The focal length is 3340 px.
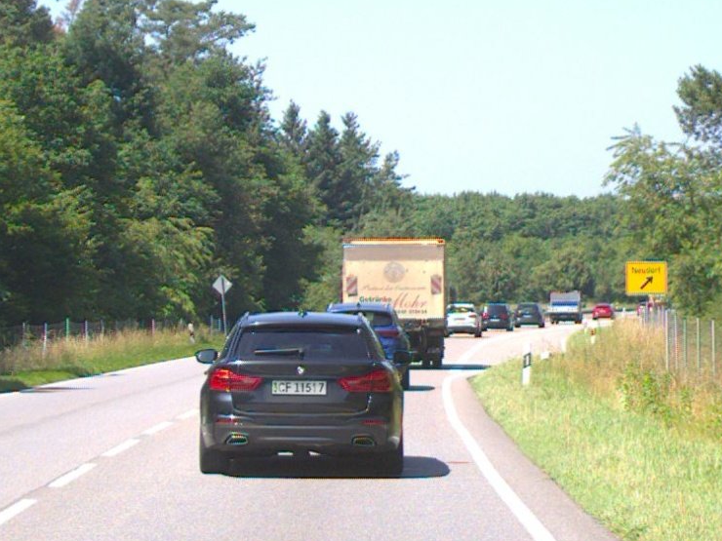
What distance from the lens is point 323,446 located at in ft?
95.0

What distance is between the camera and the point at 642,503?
78.5 feet

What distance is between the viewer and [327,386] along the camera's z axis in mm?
29030

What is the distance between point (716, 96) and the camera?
60327 mm

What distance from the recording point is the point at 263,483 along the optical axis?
28.1 meters
